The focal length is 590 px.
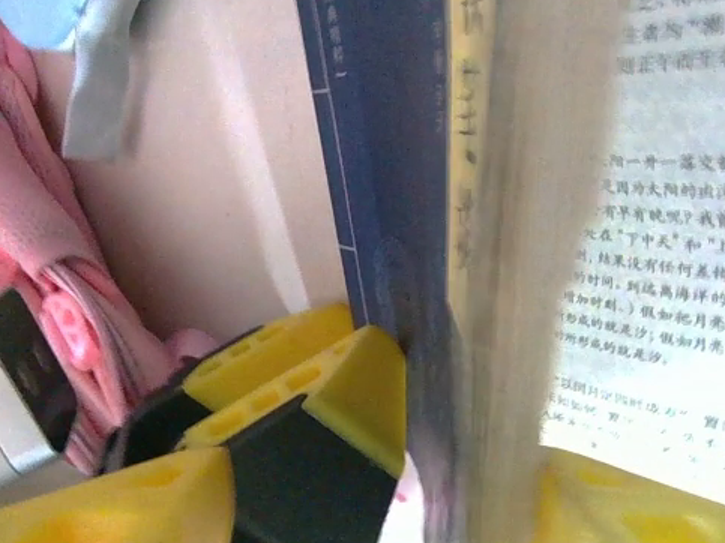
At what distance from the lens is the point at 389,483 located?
0.503 feet

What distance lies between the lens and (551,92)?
0.118 meters

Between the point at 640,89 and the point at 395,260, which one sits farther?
the point at 395,260

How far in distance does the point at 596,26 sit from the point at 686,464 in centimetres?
11.1

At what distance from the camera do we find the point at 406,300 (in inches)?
6.72

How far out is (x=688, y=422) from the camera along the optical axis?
146 mm

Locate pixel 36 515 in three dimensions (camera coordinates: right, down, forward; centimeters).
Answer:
(-3.9, 2.9, 7.0)

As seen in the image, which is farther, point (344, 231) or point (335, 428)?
point (344, 231)

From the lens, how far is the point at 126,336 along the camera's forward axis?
0.254 meters

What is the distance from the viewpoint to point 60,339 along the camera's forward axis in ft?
0.822

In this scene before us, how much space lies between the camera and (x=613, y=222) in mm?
133

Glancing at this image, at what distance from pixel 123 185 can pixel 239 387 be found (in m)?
0.134

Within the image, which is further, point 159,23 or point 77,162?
point 77,162

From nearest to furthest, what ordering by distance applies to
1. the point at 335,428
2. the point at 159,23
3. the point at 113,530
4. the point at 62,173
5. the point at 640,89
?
the point at 113,530, the point at 640,89, the point at 335,428, the point at 159,23, the point at 62,173

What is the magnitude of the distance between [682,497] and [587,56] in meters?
0.085

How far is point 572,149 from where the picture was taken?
12.6 cm

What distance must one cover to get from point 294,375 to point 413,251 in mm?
47

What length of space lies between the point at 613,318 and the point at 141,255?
227 mm

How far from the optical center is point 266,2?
0.182 m

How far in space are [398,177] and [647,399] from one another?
87mm

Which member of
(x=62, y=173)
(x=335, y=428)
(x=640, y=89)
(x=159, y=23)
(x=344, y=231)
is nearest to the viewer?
(x=640, y=89)

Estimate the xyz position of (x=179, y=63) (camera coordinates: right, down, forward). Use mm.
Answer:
(-68, -78, 219)

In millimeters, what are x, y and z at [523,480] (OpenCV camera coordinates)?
(24, 32, 89)
